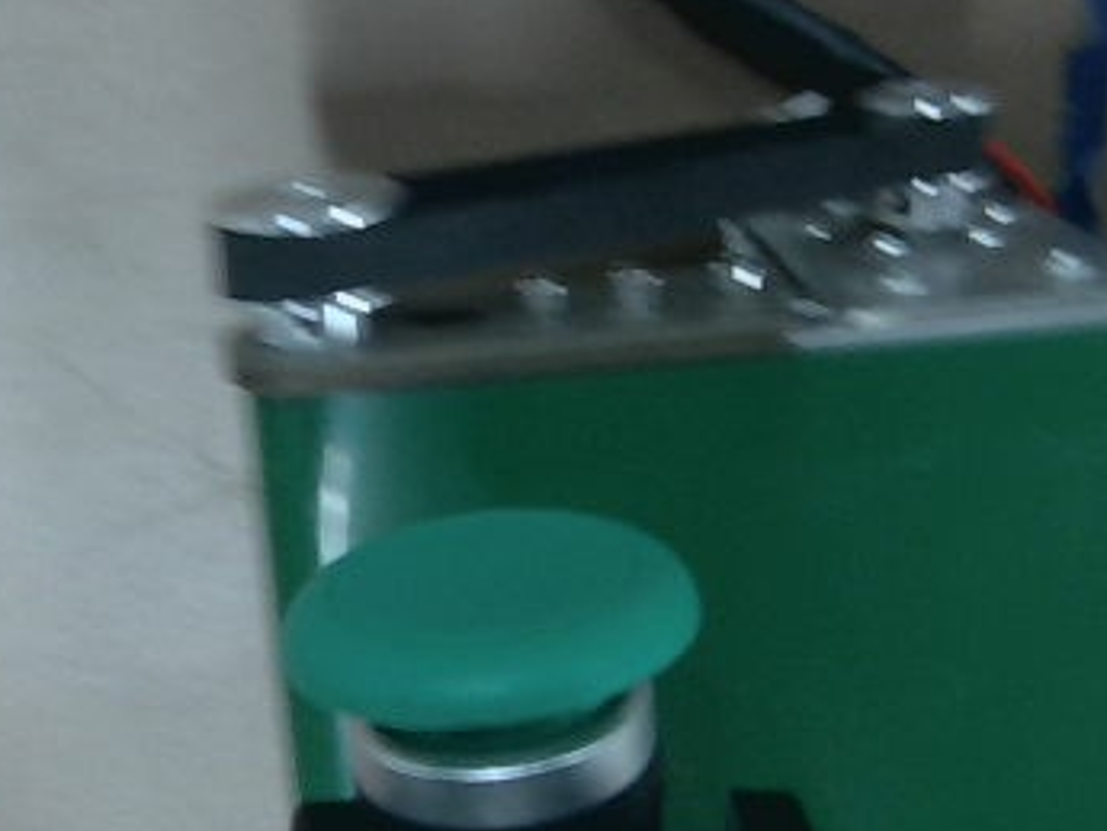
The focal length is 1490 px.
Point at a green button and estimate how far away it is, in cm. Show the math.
Pixel: (505, 617)
Endpoints: (283, 648), (693, 590)
Size in pixels = √((693 − 283)² + (648 − 590)²) = 414 px
True size ≈ 4.1 cm
Depth = focal length × true size ÷ size in pixels = 1490 × 4.1 ÷ 414 = 14.8 cm
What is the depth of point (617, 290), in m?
0.218
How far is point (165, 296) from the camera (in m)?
0.275
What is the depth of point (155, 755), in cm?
31.1
